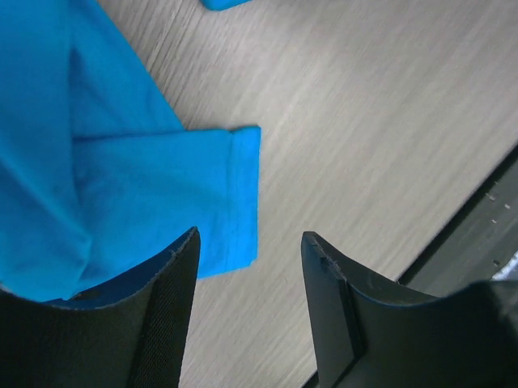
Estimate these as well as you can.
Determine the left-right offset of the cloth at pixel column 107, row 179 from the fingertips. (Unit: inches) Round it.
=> It comes to 3 in left.
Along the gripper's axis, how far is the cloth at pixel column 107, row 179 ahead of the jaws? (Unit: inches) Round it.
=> Around 2 in forward.
